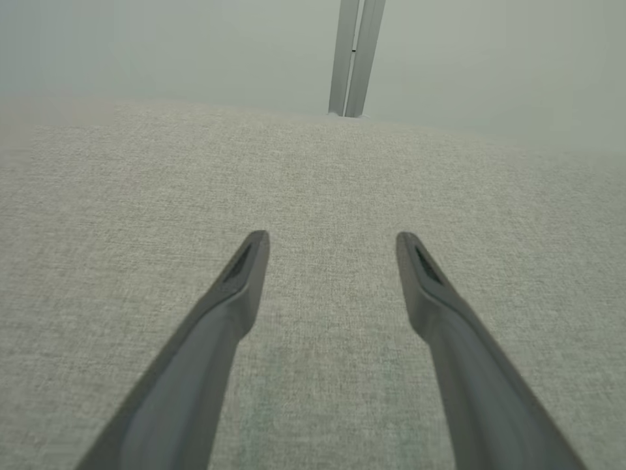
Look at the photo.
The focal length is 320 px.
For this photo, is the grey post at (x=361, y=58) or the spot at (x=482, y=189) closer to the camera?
The spot at (x=482, y=189).

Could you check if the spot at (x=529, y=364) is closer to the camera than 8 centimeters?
No.

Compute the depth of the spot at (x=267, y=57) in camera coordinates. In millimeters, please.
591 millimeters.

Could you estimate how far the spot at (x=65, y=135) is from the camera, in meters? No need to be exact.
0.26 meters.

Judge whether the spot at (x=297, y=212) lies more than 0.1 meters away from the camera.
Yes.

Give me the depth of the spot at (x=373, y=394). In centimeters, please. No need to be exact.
13 centimeters.

